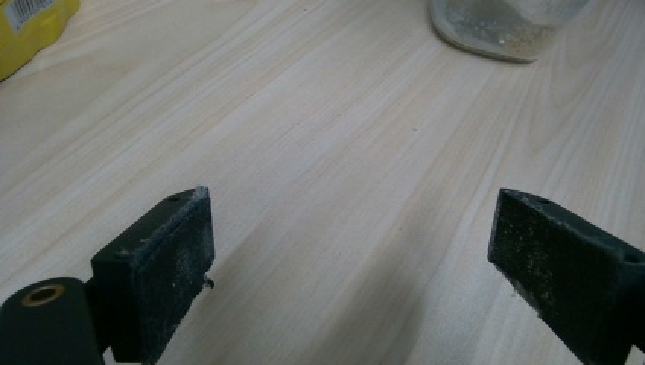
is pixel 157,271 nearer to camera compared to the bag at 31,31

yes

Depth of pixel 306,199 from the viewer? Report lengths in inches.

5.1 in

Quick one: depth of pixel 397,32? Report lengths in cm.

19.1 cm

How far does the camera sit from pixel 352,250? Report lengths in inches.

4.8 in

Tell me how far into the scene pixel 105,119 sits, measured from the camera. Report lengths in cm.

13.3 cm

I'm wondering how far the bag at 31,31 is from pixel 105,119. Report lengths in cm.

4.7 cm

